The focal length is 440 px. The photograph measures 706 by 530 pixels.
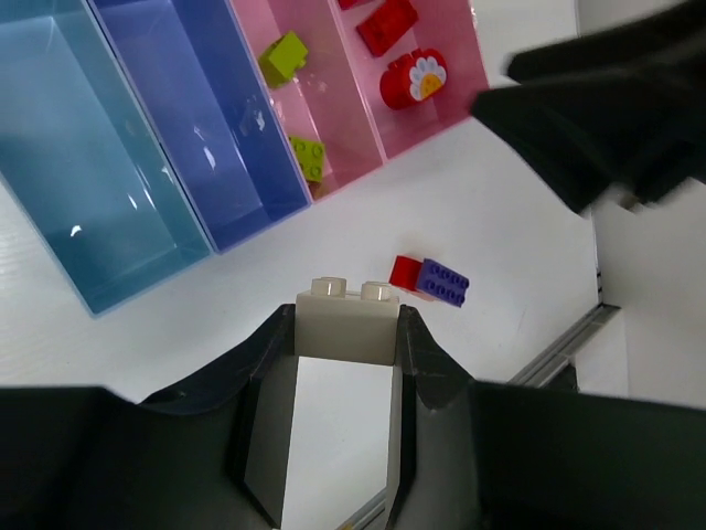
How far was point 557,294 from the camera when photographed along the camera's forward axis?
0.655 metres

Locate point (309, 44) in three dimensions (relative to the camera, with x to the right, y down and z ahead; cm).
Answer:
(-3.3, -17.1, 32.8)

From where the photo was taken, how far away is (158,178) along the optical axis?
0.872 feet

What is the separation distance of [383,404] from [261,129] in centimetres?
30.2

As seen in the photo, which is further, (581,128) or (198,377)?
(581,128)

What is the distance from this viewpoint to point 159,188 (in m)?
0.276

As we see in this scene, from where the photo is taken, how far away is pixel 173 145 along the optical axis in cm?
30.6

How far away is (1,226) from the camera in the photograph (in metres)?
0.255

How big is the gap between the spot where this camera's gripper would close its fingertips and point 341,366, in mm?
279

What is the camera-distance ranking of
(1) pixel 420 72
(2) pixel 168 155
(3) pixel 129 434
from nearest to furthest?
(3) pixel 129 434 < (2) pixel 168 155 < (1) pixel 420 72

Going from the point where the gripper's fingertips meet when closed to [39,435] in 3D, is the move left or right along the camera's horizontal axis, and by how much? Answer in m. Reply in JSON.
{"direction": "left", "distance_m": 0.018}

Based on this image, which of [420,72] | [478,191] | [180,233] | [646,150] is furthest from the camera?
[478,191]

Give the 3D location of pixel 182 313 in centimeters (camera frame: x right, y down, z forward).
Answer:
(-12.7, 3.3, 32.3)

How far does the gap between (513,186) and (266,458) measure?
0.539 m

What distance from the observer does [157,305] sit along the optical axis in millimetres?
312

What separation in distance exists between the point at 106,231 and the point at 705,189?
764 millimetres

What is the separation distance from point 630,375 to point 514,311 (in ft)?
1.363

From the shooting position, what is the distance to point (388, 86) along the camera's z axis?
0.401 meters

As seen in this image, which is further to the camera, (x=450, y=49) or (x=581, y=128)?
(x=450, y=49)

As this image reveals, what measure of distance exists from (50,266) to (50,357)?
0.192 ft

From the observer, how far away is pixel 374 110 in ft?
1.338

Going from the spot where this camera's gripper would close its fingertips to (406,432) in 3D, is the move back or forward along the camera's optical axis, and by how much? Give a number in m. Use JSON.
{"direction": "back", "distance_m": 0.071}

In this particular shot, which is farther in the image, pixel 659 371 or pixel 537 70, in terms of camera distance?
pixel 659 371

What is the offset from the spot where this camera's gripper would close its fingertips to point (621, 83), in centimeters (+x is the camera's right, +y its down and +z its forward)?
(11.4, -9.1, 2.3)

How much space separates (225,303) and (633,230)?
692mm

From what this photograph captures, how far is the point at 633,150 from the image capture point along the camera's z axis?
18.4cm

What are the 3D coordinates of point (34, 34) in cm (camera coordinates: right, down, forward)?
(-18.8, -13.8, 25.4)
